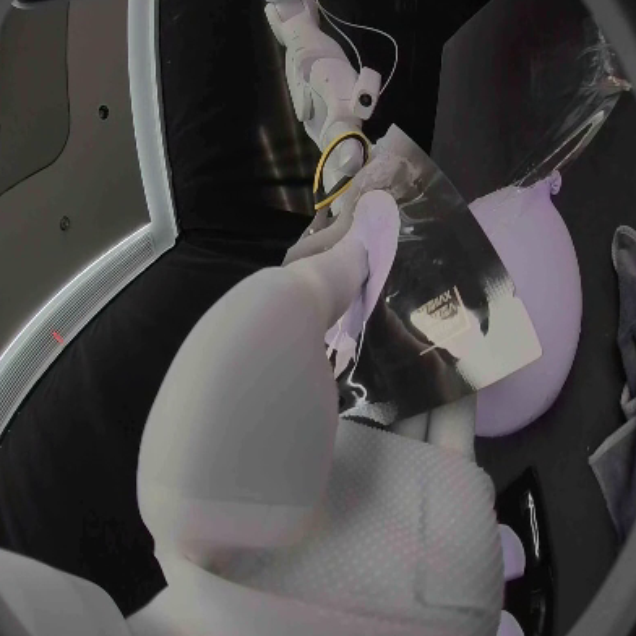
### Can you tell how far the spot at pixel 281,253 is from the camera? Use a full sentence.
From the viewpoint of this photo, the spot at pixel 281,253 is 1.32 m away.

### Can you tell how far the spot at pixel 124,221 is from the camera? Use a full sentence.
From the viewpoint of this photo, the spot at pixel 124,221 is 1.04 m away.

### Can you tell how far the spot at pixel 203,218 is from the camera? Use a full sentence.
From the viewpoint of this photo, the spot at pixel 203,218 is 1.44 m away.

### Can you tell how far the spot at pixel 138,359 is from the camera? Use a full sentence.
From the viewpoint of this photo, the spot at pixel 138,359 is 0.81 m away.

### Can you tell how far the spot at pixel 116,434 is from the camera? Use a full sentence.
From the viewpoint of this photo, the spot at pixel 116,434 is 0.58 m away.

### Can you tell how far the spot at pixel 289,216 is from the camera? Use a full sentence.
From the viewpoint of this photo, the spot at pixel 289,216 is 1.31 m away.

